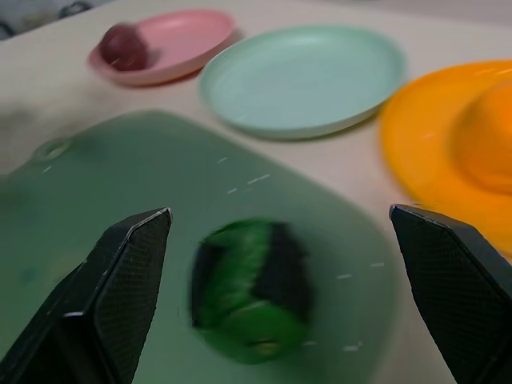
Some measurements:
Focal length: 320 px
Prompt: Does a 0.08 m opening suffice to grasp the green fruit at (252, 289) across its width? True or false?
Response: True.

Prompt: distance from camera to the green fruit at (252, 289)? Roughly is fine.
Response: 12 cm.

